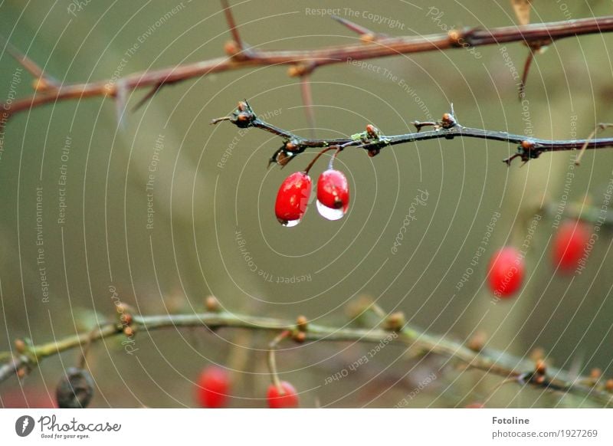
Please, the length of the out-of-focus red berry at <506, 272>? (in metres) 0.011
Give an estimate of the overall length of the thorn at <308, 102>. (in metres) 0.012
